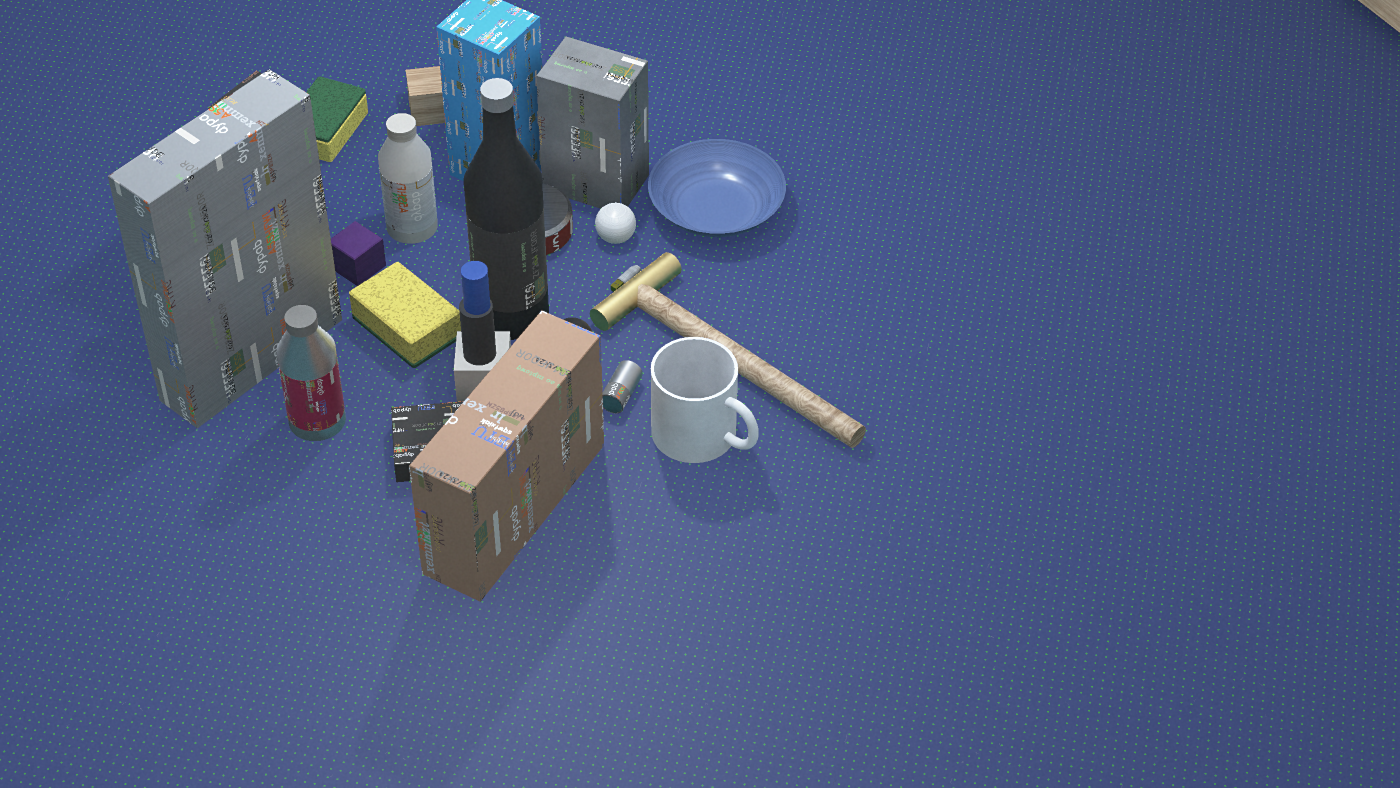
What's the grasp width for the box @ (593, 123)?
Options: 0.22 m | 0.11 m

0.11 m

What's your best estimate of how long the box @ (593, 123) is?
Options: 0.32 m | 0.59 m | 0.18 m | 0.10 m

0.18 m

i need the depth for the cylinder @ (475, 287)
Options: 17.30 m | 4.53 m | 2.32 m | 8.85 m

2.32 m

